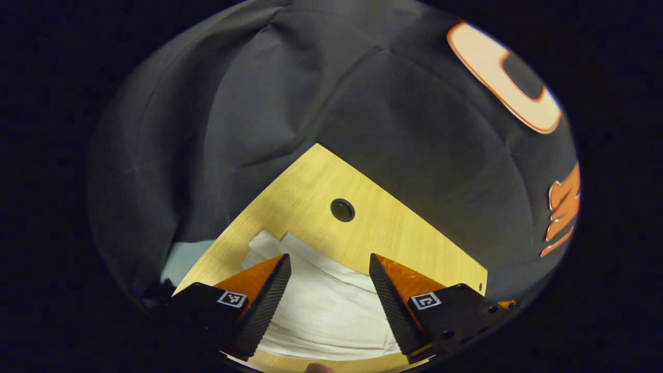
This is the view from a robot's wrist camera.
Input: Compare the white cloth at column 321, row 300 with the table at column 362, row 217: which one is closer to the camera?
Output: The white cloth
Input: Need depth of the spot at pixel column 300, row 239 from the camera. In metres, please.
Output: Around 0.259 metres
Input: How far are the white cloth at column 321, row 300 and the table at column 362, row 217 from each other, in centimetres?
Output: Around 20.9 centimetres
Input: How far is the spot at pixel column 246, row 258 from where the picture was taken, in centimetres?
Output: Around 20.1 centimetres
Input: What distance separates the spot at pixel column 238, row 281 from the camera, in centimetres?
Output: Around 8.5 centimetres
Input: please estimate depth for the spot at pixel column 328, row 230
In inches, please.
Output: Around 11.6 inches
